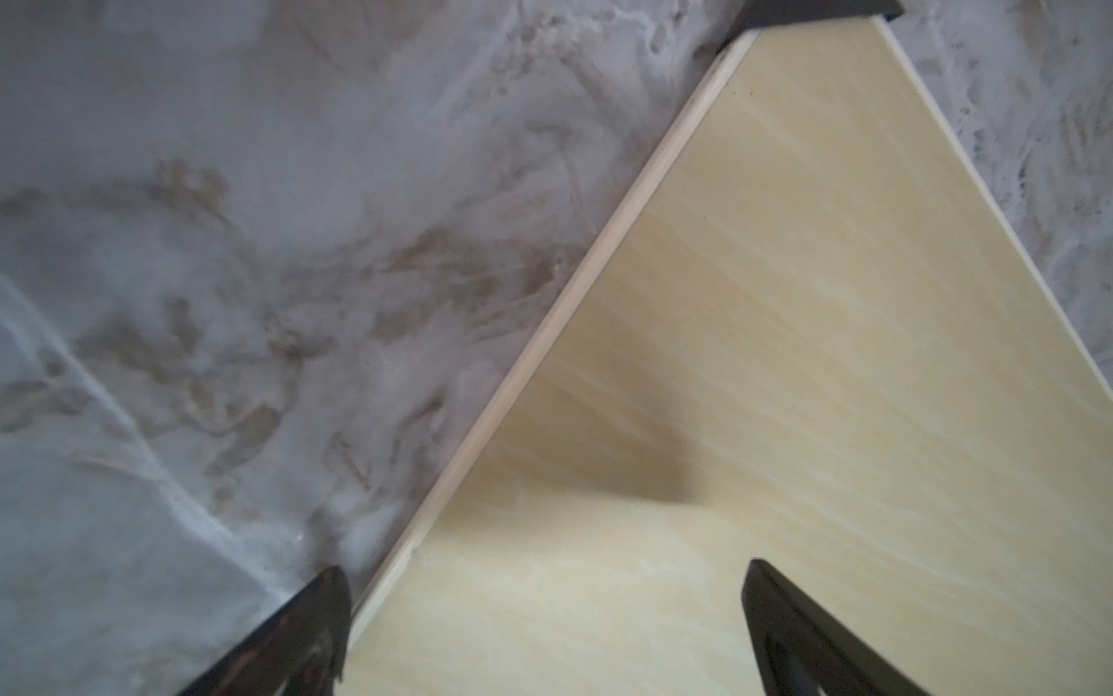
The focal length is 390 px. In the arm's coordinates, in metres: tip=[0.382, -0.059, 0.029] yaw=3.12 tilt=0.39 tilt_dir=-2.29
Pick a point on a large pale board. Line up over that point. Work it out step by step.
Large pale board: at (817, 390)
Spot straight below the gripper: (538, 550)
Gap right in the picture ≈ 0.086 m
Gap up in the picture ≈ 0.037 m
Picture right, in the arm's axes = (cos(yaw), sin(yaw)) = (cos(3.12), sin(3.12)) = (-1.000, 0.022)
Picture up, in the arm's axes = (-sin(yaw), cos(yaw)) = (-0.022, -1.000)
Move = gap right × picture right + gap up × picture up = 0.086 × (-1.000, 0.022) + 0.037 × (-0.022, -1.000) = (-0.087, -0.035) m
New position = tip + move = (0.382, -0.059) + (-0.087, -0.035) = (0.295, -0.094) m
Length of the move = √((-0.087)² + (-0.035)²) = 0.094 m
Lined up before moving (within 0.02 m)? 0.094 ≥ 0.02, so no
